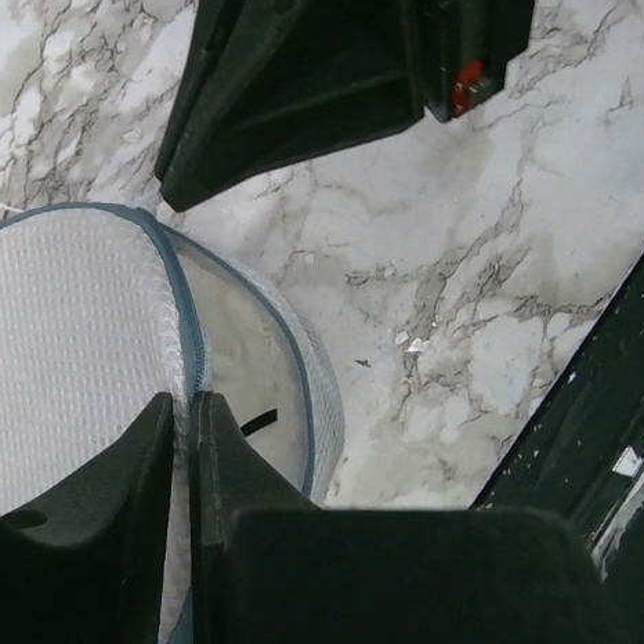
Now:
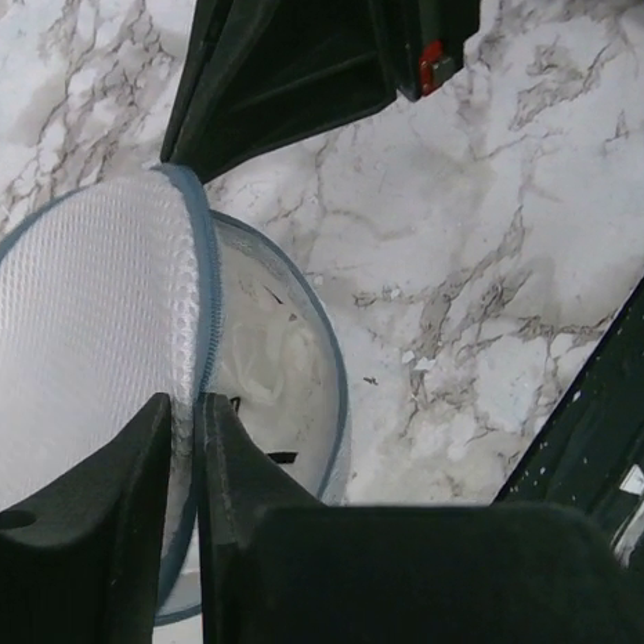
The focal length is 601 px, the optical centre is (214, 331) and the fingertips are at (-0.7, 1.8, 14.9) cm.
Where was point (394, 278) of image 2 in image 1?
[388, 256]
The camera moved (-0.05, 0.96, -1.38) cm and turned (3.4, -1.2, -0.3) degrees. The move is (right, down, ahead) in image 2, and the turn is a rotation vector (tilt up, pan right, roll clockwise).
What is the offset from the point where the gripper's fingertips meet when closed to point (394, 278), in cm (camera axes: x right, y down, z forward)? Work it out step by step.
In image 1: (388, 256)
Lens distortion: small
With the camera's turn undone = (388, 256) rotated by (-3.4, 1.2, 0.3) degrees = (401, 293)
Parallax in y = 293 - 278 = 15 px
Pixels from centre = 293 - 331 = -38 px
Depth = (focal length * move down - pixels from centre * move ahead) / parallax = (601 * 0.96 - (-38) * (-1.38)) / 15 = (576.96 - 52.44) / 15 = 524.52 / 15 = 35.0 cm
Right of the camera = (x - centre x) * depth / focal length = (394 - 214) * 35.0 / 601 = 10.5 cm
Down from the camera = (y - centre y) * depth / focal length = (278 - 331) * 35.0 / 601 = -3.1 cm
Offset = (right, down, depth) - fingertips = (10.5, -3.1, 35.0) - (-0.7, 1.8, 14.9) = (11.2, -4.9, 20.1) cm
If I closed now, would that point be between the fingertips? no
